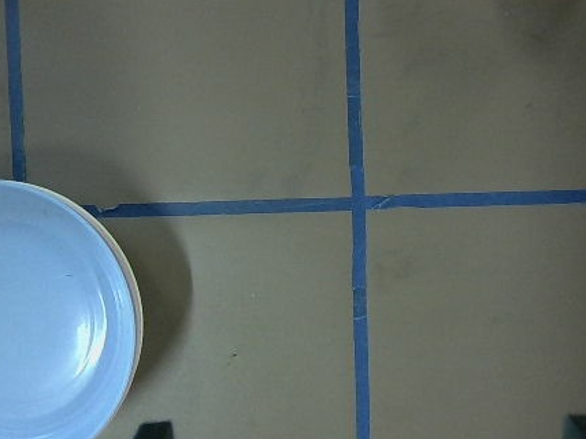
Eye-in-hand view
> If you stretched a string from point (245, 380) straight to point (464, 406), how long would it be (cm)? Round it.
16 centimetres
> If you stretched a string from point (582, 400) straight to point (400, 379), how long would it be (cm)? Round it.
14 centimetres
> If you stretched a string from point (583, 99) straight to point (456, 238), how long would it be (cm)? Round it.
14 centimetres
